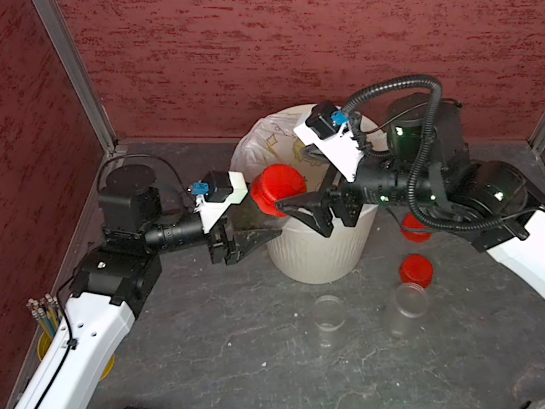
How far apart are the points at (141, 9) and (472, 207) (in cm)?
84.7
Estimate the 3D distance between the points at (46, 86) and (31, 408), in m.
0.764
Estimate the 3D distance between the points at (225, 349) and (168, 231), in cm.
39.3
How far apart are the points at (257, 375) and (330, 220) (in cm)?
46.4
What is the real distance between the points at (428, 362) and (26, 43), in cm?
102.6
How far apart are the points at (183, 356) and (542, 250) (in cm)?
69.6
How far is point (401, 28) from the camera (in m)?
0.997
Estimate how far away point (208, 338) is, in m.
0.887
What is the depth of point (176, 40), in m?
1.026
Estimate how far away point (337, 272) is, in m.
0.928
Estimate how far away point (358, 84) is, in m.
1.114
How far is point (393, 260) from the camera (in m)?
1.008
